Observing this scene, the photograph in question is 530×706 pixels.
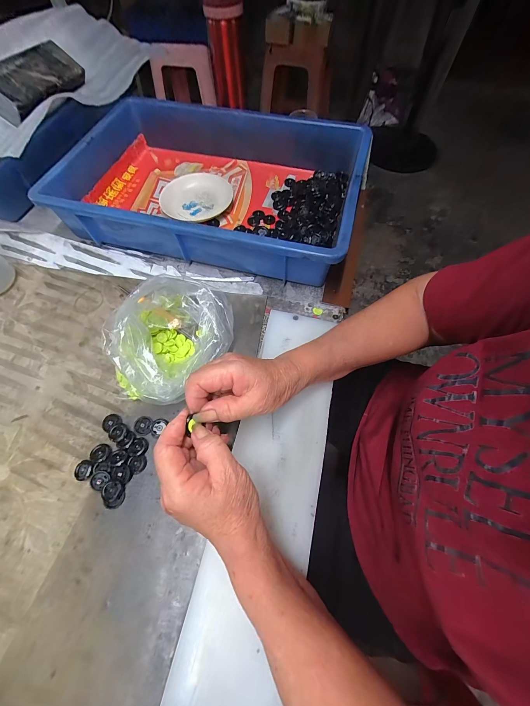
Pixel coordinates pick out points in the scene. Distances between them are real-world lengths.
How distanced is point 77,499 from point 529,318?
425 millimetres

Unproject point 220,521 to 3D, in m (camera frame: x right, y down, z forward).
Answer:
(-0.032, 0.121, 0.196)

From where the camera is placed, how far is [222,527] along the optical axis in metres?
0.196

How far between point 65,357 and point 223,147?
47.2 cm

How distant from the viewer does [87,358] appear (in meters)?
0.341

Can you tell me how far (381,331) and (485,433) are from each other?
12.5 centimetres

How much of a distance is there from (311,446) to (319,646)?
14.5cm

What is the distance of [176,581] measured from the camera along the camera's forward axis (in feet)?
0.805

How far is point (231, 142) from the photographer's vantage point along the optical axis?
19.94 inches

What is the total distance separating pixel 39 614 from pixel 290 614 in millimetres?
222

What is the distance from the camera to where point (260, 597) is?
189 millimetres

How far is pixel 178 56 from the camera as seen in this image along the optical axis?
1053mm

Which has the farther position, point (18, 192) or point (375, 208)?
point (375, 208)

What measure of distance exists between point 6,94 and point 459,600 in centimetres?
75.3

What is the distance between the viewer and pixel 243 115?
440mm

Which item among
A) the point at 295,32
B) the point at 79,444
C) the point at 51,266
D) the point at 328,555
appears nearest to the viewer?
the point at 79,444

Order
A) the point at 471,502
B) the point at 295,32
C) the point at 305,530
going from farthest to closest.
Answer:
the point at 295,32, the point at 305,530, the point at 471,502

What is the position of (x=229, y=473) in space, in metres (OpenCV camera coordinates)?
(-0.027, 0.092, 0.207)

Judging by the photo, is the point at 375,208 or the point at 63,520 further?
the point at 375,208

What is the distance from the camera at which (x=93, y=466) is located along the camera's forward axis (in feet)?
0.931

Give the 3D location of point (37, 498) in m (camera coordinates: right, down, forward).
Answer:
(-0.229, 0.147, 0.275)

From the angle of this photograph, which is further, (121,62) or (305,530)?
(121,62)

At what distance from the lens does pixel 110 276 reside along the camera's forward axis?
0.396m
